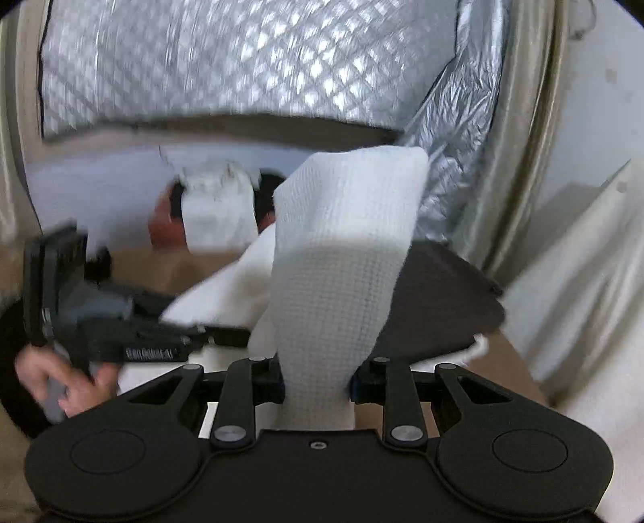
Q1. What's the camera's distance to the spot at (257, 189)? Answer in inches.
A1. It's 32.6 in away.

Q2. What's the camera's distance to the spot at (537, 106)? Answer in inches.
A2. It's 28.3 in away.

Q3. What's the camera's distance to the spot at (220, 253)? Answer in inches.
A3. It's 29.6 in away.

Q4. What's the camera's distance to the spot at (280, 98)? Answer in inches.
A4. It's 27.5 in away.

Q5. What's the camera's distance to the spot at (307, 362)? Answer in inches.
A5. It's 3.9 in away.

